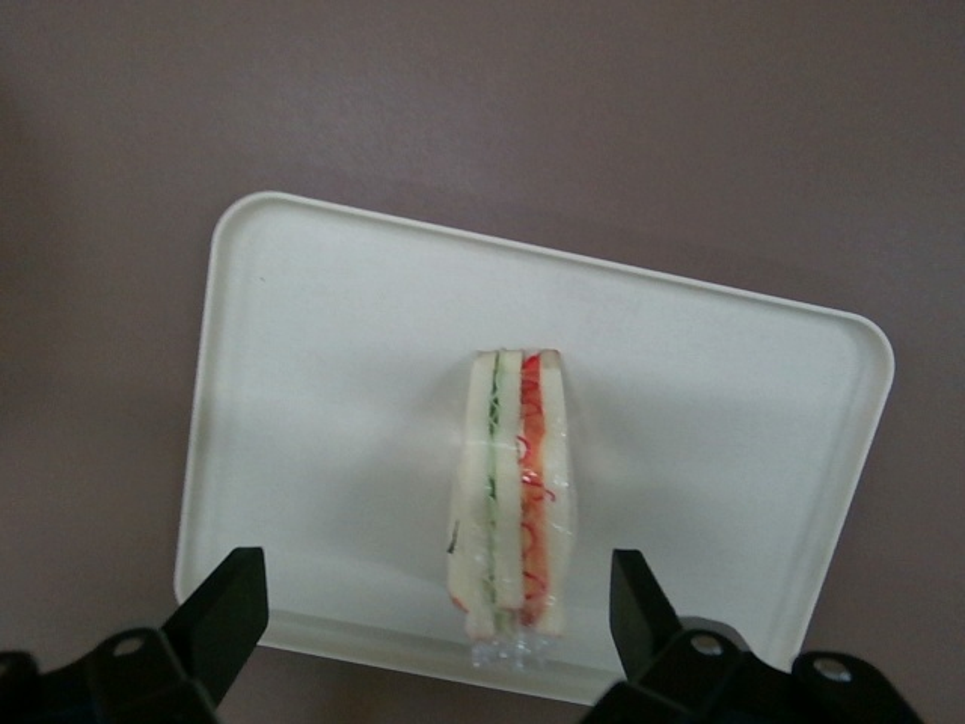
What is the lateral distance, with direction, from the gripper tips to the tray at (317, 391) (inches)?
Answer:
Left 3.3 in.
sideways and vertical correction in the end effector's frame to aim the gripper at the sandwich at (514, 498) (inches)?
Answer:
Right 1.0 in, down 1.0 in.
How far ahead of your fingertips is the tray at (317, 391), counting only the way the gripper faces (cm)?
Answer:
About 17.7 cm.
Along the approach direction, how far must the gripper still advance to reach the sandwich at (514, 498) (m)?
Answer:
About 0.107 m.
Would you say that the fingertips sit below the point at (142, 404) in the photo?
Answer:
Yes.
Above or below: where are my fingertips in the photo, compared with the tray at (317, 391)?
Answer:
Below.
